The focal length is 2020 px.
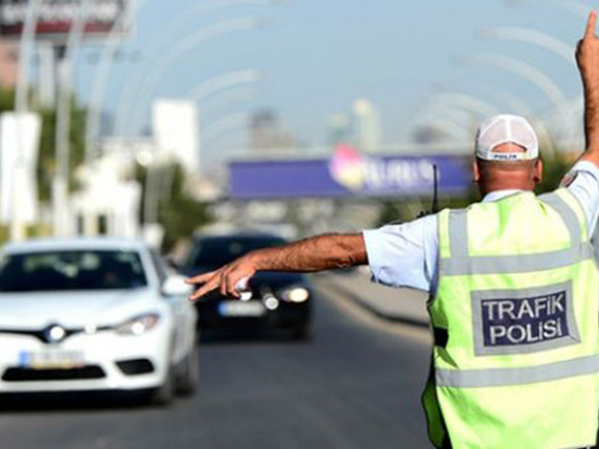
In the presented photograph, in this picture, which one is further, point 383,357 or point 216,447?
point 383,357

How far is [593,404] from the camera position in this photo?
5.38m

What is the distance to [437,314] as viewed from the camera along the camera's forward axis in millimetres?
5466

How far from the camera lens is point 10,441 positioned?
45.4 feet

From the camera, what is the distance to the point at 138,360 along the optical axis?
52.6 ft

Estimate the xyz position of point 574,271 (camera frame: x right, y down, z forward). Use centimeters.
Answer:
(74, 13, 541)

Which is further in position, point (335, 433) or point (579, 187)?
point (335, 433)

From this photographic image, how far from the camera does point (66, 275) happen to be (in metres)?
17.2

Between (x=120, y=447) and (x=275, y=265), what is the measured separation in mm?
7952

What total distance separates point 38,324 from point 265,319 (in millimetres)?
11314

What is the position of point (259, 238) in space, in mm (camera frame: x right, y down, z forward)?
(-587, 206, 29452)

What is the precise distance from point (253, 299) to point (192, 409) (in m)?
10.4

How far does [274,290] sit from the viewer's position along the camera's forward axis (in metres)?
27.1

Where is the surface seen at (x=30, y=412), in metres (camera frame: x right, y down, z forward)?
(-2.16, 1.51, 16.20)

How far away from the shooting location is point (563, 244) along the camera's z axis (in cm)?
540

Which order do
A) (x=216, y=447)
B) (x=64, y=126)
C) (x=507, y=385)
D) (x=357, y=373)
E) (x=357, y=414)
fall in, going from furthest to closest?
(x=64, y=126), (x=357, y=373), (x=357, y=414), (x=216, y=447), (x=507, y=385)

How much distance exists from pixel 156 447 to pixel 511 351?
8.09 m

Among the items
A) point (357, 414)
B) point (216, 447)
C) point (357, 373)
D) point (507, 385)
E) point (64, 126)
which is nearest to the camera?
point (507, 385)

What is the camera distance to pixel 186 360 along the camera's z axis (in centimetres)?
1742

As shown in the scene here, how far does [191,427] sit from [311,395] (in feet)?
10.6

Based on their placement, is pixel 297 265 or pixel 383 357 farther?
pixel 383 357

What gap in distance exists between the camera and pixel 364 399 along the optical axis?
17.0m

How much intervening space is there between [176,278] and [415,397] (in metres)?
2.35
